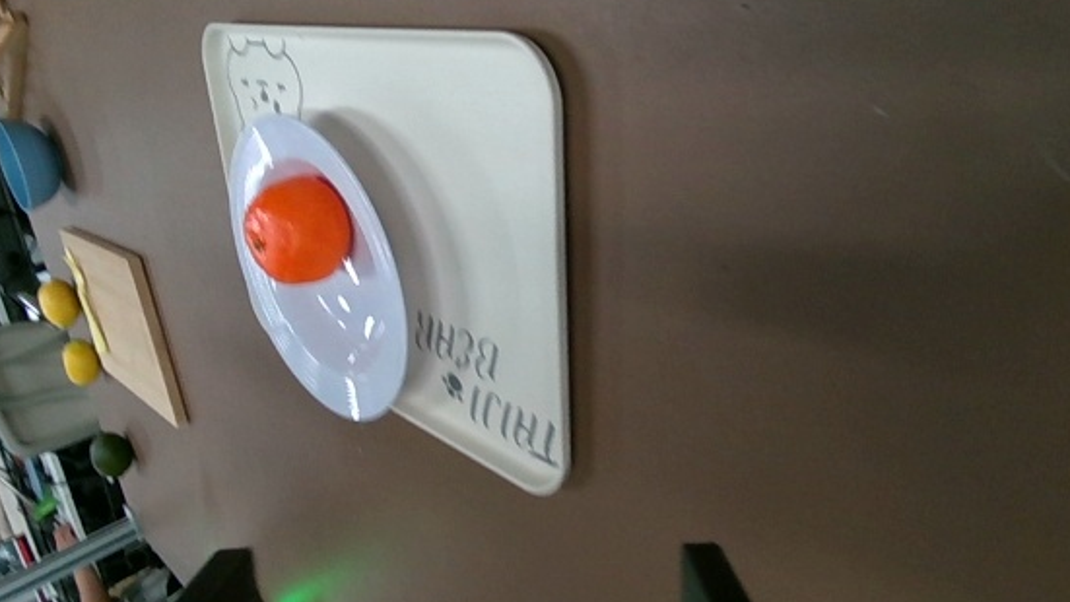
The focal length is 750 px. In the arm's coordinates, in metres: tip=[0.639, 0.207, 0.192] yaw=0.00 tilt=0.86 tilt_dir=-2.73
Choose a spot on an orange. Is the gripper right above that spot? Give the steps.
Orange: pixel (298, 224)
Spot straight below the gripper: (855, 296)
Offset right in the image ≈ -0.339 m
Offset up in the image ≈ -0.044 m (measured in the arm's xy plane; from this camera angle, the point appears above the landing spot)
Image right, in the arm's axes = (cos(yaw), sin(yaw)) = (cos(0.00), sin(0.00)) = (1.000, 0.000)
Image up, in the arm's axes = (-sin(yaw), cos(yaw)) = (0.000, 1.000)
Move = offset right × image right + offset up × image up = -0.339 × (1.000, 0.000) + (-0.044) × (0.000, 1.000) = (-0.339, -0.044) m
Goal = tip + move = (0.639, 0.207) + (-0.339, -0.044) = (0.300, 0.163) m
Distance to move = √((-0.339)² + (-0.044)²) = 0.342 m
Lined up (within 0.02 m)? 0.342 ≥ 0.02, so no
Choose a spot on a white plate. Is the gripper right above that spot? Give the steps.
White plate: pixel (336, 329)
Spot straight below the gripper: (855, 296)
Offset right in the image ≈ -0.372 m
Offset up in the image ≈ -0.147 m
Image right, in the arm's axes = (cos(yaw), sin(yaw)) = (cos(0.00), sin(0.00)) = (1.000, 0.000)
Image up, in the arm's axes = (-sin(yaw), cos(yaw)) = (0.000, 1.000)
Move = offset right × image right + offset up × image up = -0.372 × (1.000, 0.000) + (-0.147) × (0.000, 1.000) = (-0.372, -0.147) m
Goal = tip + move = (0.639, 0.207) + (-0.372, -0.147) = (0.267, 0.060) m
Distance to move = √((-0.372)² + (-0.147)²) = 0.400 m
Lined up (within 0.02 m)? 0.400 ≥ 0.02, so no
